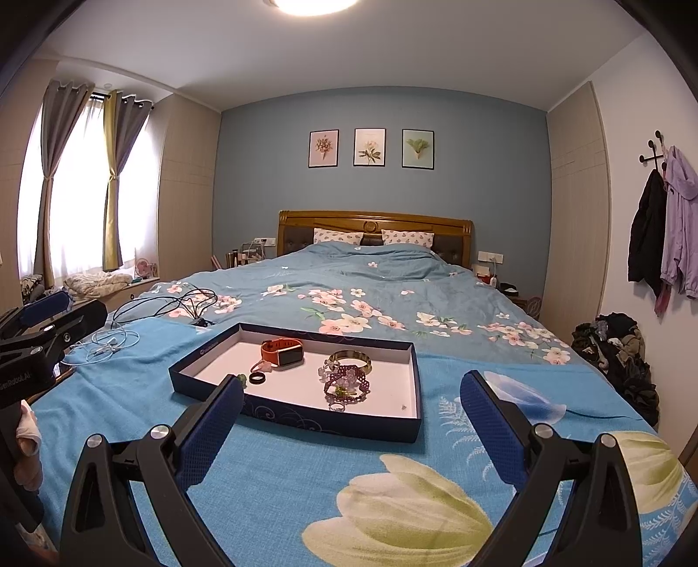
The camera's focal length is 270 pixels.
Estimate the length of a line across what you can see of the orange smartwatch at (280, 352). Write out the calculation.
Real span ≈ 6.3 cm
Endpoints: (261, 355), (303, 349)
Span in the image = √((303 − 261)² + (355 − 349)²) = 42 px
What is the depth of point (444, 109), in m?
1.952
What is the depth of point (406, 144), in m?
2.132
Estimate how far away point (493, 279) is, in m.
2.164
